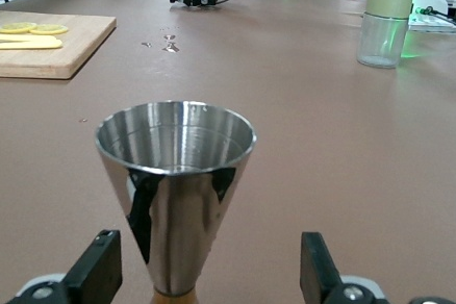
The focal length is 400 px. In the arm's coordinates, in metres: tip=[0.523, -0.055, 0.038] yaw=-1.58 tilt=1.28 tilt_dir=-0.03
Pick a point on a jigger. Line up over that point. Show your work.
Jigger: at (176, 173)
Where the gripper would land: (211, 246)
Offset right in the image: about -0.009 m
Offset up in the image: about -0.043 m (measured parallel to the ground, though from here the point appears above the landing spot)
Image right, in the arm's axes = (cos(yaw), sin(yaw)) = (cos(-1.58), sin(-1.58)) = (-0.009, -1.000)
Image up, in the arm's axes = (-sin(yaw), cos(yaw)) = (1.000, -0.009)
Move = offset right * image right + offset up * image up = -0.009 * (-0.009, -1.000) + (-0.043) * (1.000, -0.009) = (-0.043, 0.009) m
New position = tip + move = (0.523, -0.055) + (-0.043, 0.009) = (0.480, -0.046) m
Distance to move = sqrt((-0.043)^2 + 0.009^2) = 0.044 m
Already lined up (within 0.02 m)? 0.044 >= 0.02, so no
